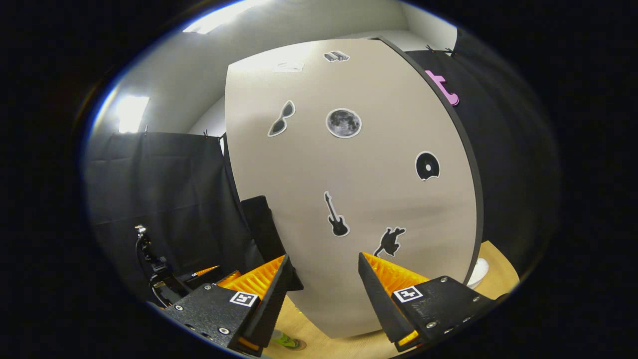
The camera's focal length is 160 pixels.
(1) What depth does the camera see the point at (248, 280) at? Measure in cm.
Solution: Around 8.2cm
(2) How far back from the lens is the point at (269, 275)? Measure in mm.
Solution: Around 96mm
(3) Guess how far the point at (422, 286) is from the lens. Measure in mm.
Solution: Around 61mm
